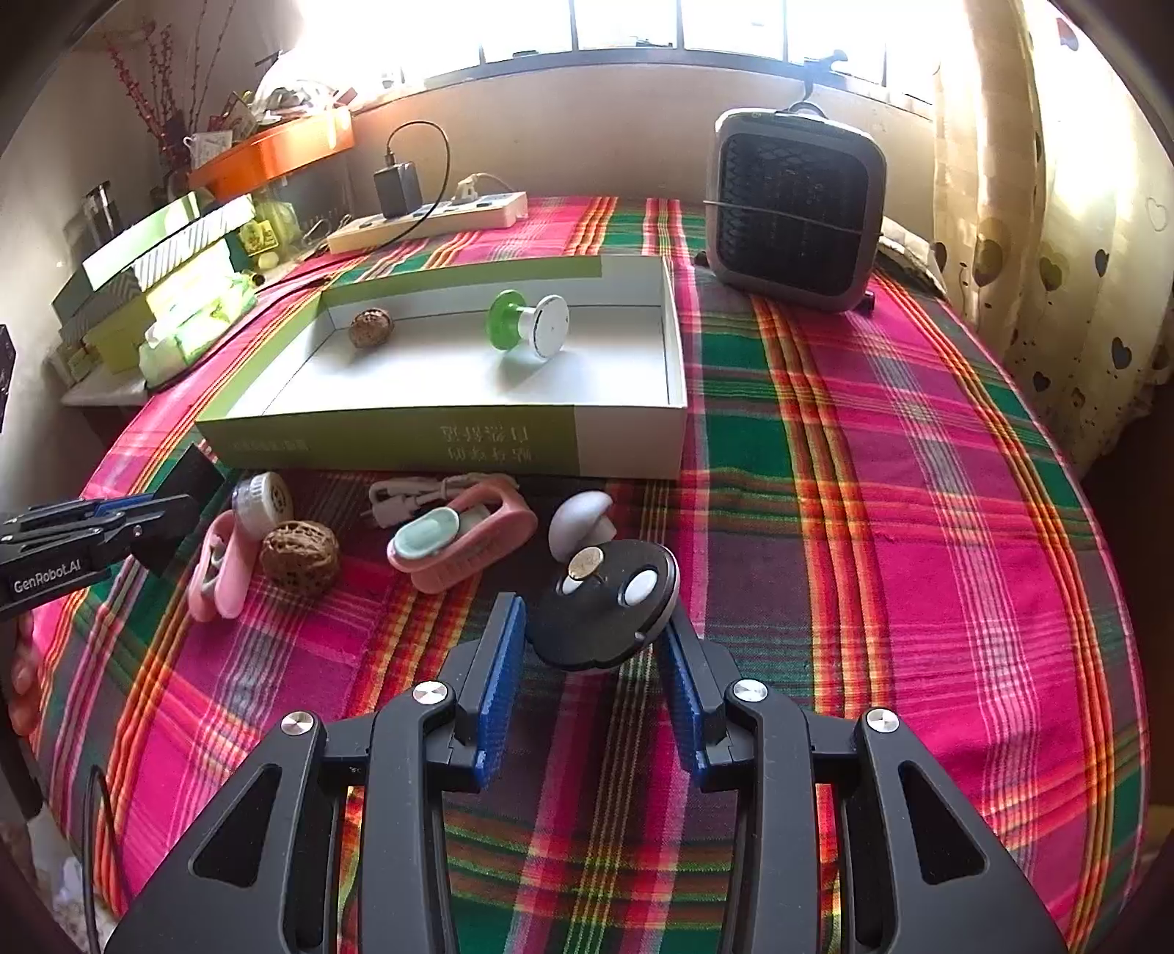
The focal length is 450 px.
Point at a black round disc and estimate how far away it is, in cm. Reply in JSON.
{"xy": [588, 627], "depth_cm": 10.0}
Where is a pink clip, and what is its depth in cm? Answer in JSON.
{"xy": [511, 525], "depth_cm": 14.4}
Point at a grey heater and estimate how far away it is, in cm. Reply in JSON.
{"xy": [797, 187], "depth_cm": 20.2}
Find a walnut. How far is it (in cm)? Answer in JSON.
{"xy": [299, 551], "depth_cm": 13.1}
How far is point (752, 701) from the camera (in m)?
0.073
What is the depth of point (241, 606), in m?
0.141
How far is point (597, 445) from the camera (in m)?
0.155
